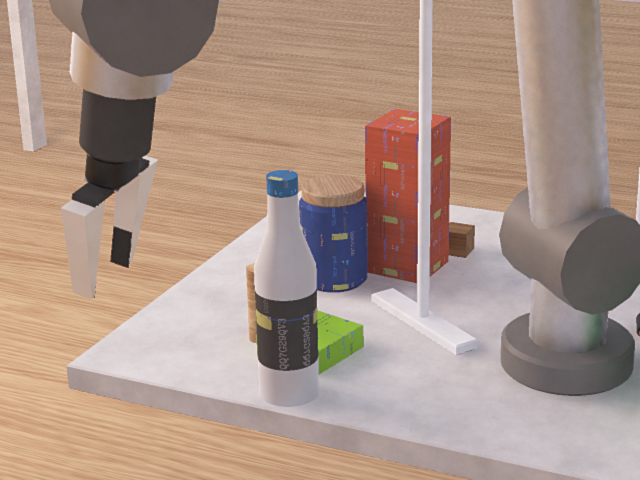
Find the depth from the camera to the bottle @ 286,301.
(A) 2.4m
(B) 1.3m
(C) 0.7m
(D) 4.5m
B
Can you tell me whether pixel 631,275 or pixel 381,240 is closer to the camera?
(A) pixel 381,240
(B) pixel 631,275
B
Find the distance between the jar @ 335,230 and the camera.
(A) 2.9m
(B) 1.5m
B
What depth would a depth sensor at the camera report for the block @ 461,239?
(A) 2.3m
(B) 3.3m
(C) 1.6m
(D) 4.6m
C
